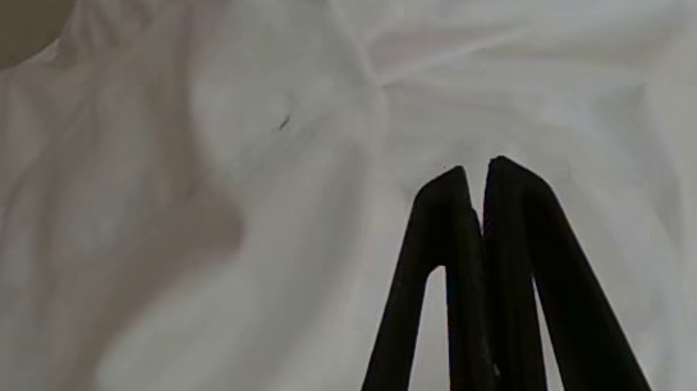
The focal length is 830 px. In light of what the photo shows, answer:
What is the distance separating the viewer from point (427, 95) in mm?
372

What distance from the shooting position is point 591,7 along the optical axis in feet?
1.343

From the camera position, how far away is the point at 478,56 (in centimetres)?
38.4

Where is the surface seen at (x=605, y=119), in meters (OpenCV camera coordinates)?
(0.122, -0.036, 0.391)

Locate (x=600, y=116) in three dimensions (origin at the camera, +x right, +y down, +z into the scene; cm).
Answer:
(12.0, -3.7, 39.1)

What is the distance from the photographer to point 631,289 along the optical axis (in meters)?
0.362

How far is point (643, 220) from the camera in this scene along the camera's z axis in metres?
0.377

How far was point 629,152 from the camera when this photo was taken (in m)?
0.389

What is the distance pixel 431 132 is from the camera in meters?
0.367

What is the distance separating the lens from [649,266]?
0.369 m

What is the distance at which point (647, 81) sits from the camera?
40.7 centimetres
